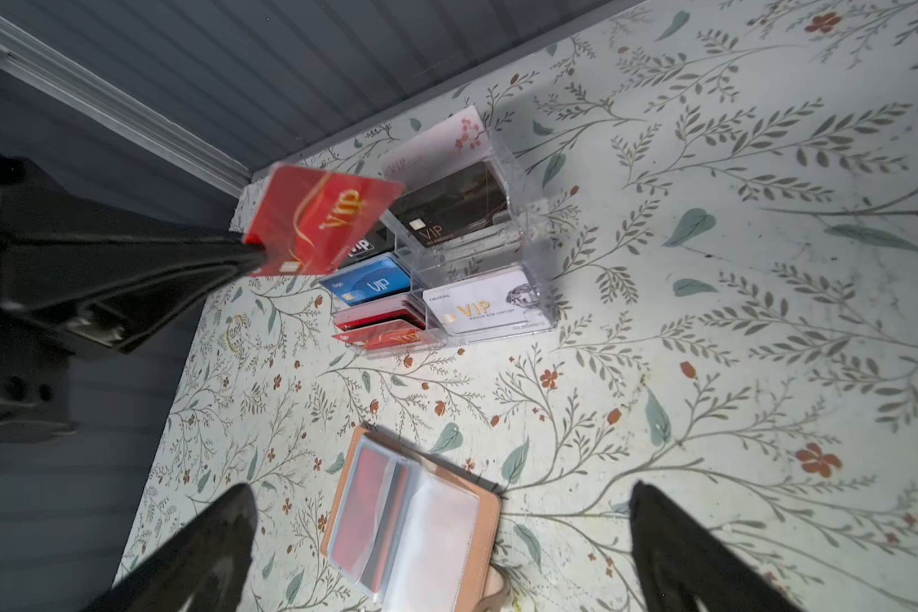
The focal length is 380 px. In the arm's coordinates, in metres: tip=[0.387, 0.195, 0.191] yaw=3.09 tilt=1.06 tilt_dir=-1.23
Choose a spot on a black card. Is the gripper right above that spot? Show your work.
Black card: pixel (459, 205)
Where the gripper would land: (610, 497)
Error right in the image ≈ -0.051 m
Error up in the image ≈ 0.177 m
Image right, in the arm's axes = (cos(yaw), sin(yaw)) = (cos(3.09), sin(3.09)) = (-0.999, 0.052)
Image up, in the arm's axes = (-sin(yaw), cos(yaw)) = (-0.052, -0.999)
Move = error right * image right + error up * image up = -0.051 * (-0.999, 0.052) + 0.177 * (-0.052, -0.999) = (0.042, -0.179) m
New position = tip + move = (0.387, 0.195) + (0.042, -0.179) = (0.429, 0.016) m
Distance to move = sqrt(0.042^2 + (-0.179)^2) = 0.184 m
Lined up (within 0.02 m)? 0.184 >= 0.02, so no
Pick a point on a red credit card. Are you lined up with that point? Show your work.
Red credit card: pixel (319, 209)
Where the gripper would land: (610, 497)
Error right in the image ≈ -0.052 m
Error up in the image ≈ 0.102 m
Image right, in the arm's axes = (cos(yaw), sin(yaw)) = (cos(3.09), sin(3.09)) = (-0.999, 0.052)
Image up, in the arm's axes = (-sin(yaw), cos(yaw)) = (-0.052, -0.999)
Move = error right * image right + error up * image up = -0.052 * (-0.999, 0.052) + 0.102 * (-0.052, -0.999) = (0.047, -0.105) m
New position = tip + move = (0.387, 0.195) + (0.047, -0.105) = (0.434, 0.090) m
Distance to move = sqrt(0.047^2 + (-0.105)^2) = 0.115 m
Lined up (within 0.02 m)? 0.115 >= 0.02, so no
